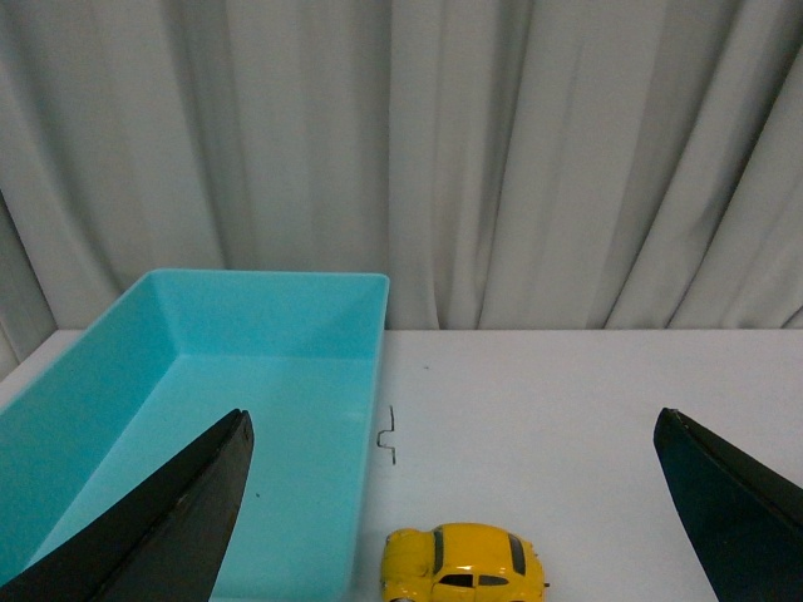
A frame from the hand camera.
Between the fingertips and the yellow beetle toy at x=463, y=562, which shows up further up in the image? the fingertips
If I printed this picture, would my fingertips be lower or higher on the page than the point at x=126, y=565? higher
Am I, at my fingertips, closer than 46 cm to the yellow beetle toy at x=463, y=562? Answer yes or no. yes
